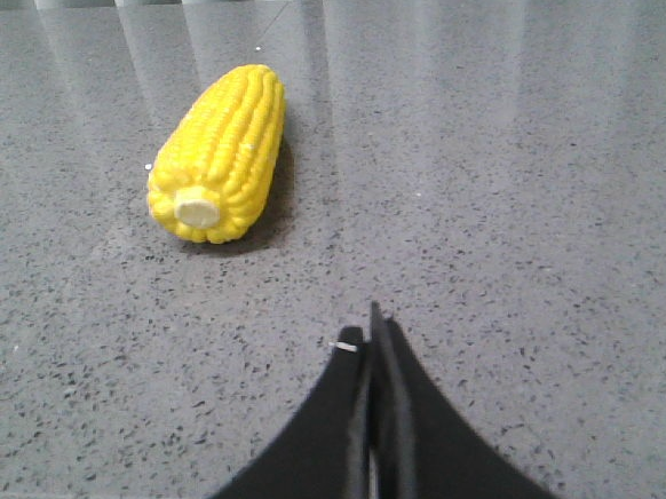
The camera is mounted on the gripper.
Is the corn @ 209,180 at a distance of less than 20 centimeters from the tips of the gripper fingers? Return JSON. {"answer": true}
